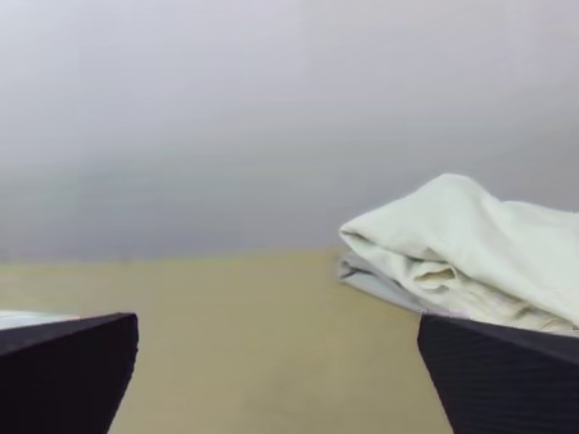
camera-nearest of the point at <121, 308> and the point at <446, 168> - The point at <121, 308>
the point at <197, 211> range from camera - 68.7cm
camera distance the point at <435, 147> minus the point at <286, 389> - 30.0cm
